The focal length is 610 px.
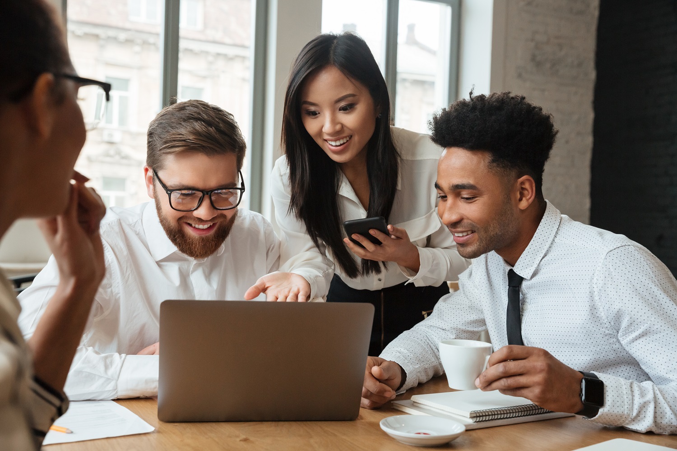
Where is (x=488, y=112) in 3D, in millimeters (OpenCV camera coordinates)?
(423, -321, 1729)

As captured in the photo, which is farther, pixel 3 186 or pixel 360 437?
pixel 360 437

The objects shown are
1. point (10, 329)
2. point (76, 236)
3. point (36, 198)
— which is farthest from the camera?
point (76, 236)

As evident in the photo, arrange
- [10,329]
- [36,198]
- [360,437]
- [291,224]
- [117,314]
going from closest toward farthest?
[10,329]
[36,198]
[360,437]
[117,314]
[291,224]

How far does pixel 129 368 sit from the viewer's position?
1398 mm

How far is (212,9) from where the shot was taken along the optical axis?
4.32 meters

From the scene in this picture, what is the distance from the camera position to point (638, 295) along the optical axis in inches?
53.4

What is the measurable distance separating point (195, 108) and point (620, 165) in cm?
423

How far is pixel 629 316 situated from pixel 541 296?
0.26 metres

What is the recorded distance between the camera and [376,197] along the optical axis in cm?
232

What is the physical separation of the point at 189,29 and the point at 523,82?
2.71 meters

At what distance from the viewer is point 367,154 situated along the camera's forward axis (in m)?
2.38

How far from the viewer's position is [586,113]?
5.33 metres

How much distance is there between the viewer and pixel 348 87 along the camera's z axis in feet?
7.09

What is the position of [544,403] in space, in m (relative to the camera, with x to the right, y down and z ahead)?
(0.42, 0.36, 1.24)

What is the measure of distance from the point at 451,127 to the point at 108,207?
1.22 m

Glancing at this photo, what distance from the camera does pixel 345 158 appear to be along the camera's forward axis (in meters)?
2.22

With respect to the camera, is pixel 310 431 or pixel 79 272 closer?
pixel 79 272

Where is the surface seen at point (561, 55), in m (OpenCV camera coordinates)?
(1.90, -1.45, 5.21)

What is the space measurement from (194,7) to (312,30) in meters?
0.83

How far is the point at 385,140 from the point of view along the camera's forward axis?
91.1 inches

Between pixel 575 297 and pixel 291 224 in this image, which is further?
pixel 291 224

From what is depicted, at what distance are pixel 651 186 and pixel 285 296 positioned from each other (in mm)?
4198
